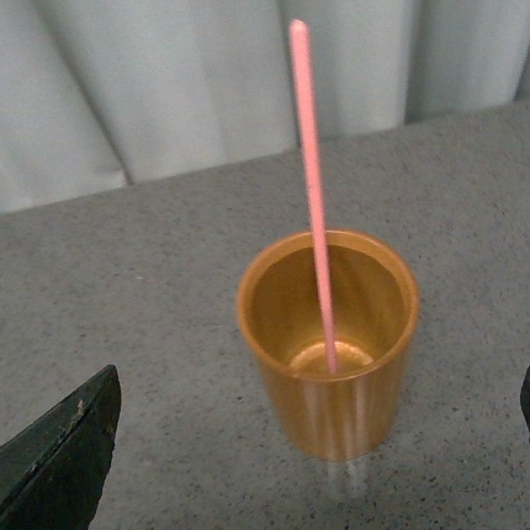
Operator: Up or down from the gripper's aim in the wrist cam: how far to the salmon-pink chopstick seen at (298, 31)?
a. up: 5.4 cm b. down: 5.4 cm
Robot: a. up: 5.4 cm
